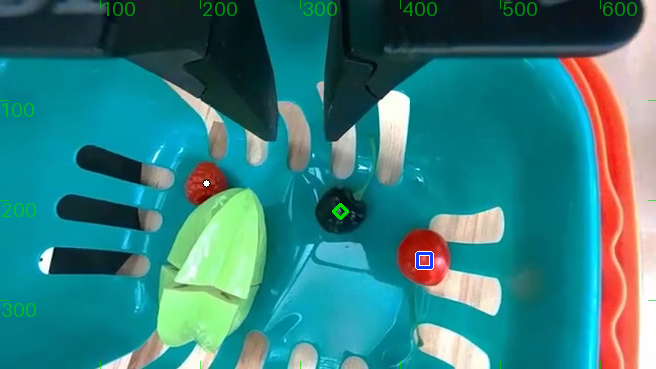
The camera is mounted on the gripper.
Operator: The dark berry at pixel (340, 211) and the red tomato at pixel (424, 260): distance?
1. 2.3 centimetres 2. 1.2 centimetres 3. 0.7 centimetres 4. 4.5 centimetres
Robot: 4.
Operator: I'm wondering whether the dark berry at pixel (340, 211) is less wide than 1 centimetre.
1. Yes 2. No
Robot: 2.
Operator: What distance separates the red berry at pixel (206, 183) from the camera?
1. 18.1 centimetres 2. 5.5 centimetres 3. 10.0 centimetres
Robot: 1.
